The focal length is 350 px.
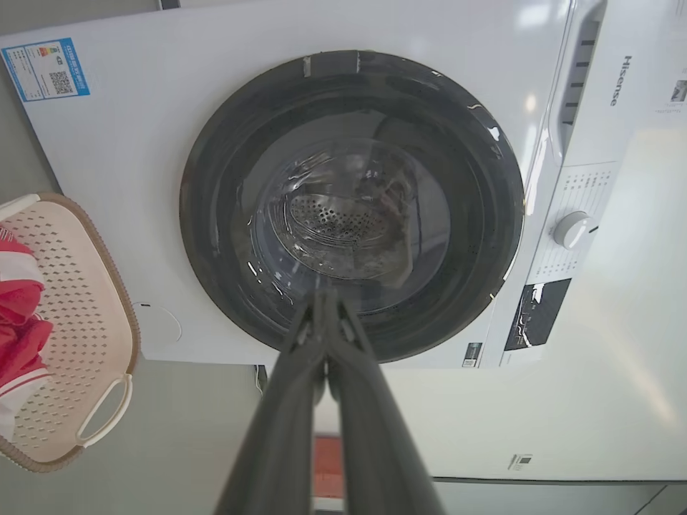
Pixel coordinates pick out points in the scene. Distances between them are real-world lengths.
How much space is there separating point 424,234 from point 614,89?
300mm

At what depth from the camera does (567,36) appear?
392mm

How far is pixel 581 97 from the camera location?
0.431 m

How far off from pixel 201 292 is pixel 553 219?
0.584m

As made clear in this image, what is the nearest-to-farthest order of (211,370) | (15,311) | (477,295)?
(15,311) → (477,295) → (211,370)

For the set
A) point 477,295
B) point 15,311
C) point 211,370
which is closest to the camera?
point 15,311

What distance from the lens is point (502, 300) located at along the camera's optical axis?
59.9 cm

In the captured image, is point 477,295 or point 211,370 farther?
point 211,370

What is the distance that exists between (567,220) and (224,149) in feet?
1.633

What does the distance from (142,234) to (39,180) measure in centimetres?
17.1

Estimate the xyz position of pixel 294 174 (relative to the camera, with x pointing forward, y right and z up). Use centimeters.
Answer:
(51.5, -7.3, 12.5)

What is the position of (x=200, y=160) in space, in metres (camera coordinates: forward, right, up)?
(0.457, -0.193, 0.131)

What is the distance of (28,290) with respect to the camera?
409 mm

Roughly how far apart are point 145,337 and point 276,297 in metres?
0.329

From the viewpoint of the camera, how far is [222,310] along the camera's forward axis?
58.8 centimetres

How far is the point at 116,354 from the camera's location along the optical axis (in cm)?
52.0

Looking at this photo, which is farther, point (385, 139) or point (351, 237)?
point (351, 237)

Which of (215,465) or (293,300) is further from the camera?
(215,465)

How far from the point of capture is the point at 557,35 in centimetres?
39.1

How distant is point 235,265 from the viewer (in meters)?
0.552

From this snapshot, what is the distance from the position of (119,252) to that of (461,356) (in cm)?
64.4

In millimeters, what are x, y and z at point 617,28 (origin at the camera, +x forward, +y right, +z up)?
(391, 316, 264)

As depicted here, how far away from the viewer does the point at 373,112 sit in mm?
432
